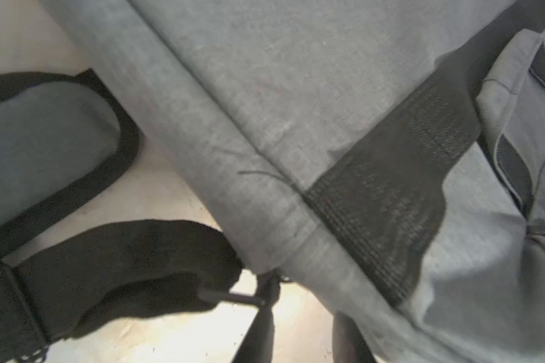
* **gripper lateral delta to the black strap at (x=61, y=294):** 10.6 cm left
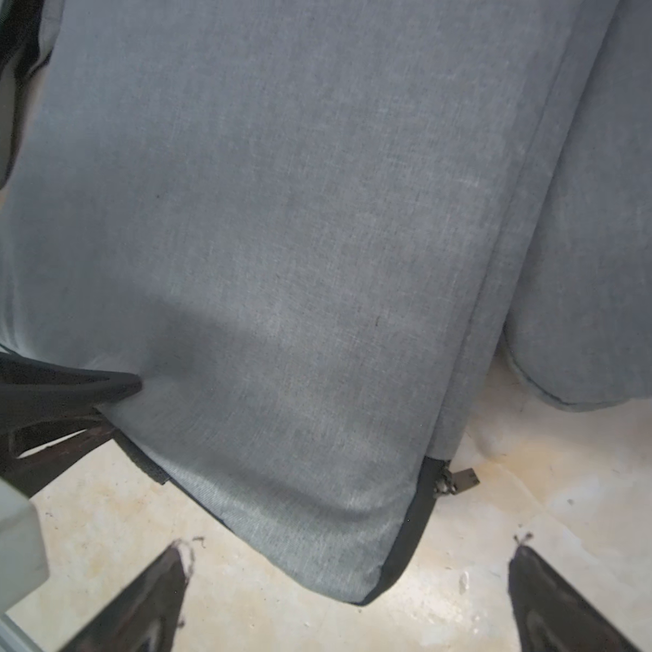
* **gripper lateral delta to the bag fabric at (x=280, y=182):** 3.2 cm left
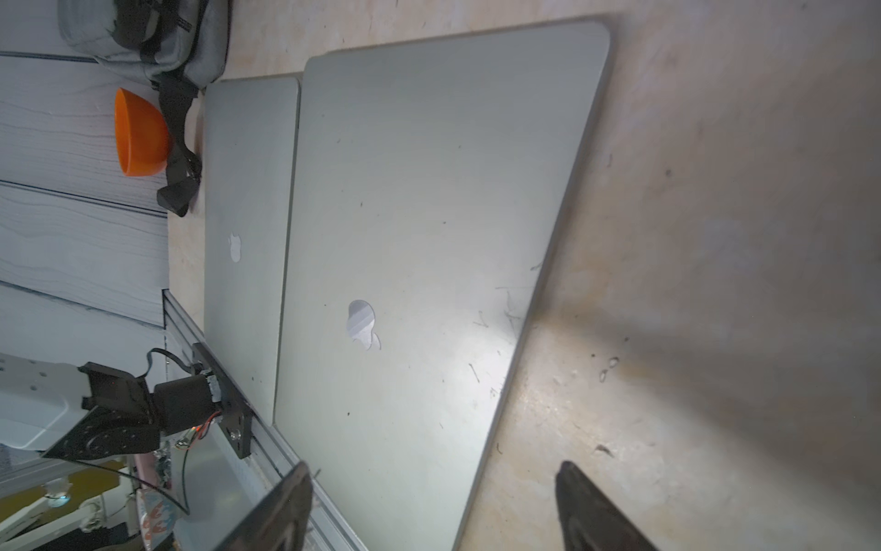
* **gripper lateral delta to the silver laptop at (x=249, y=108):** 17.7 cm left
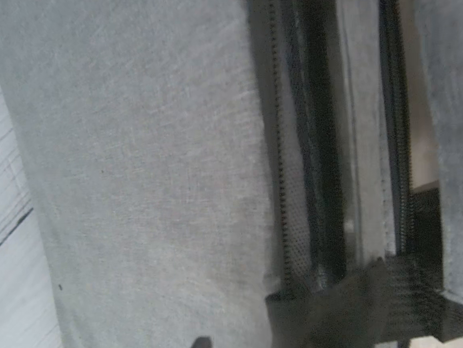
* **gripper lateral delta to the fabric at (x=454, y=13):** 6.5 cm right
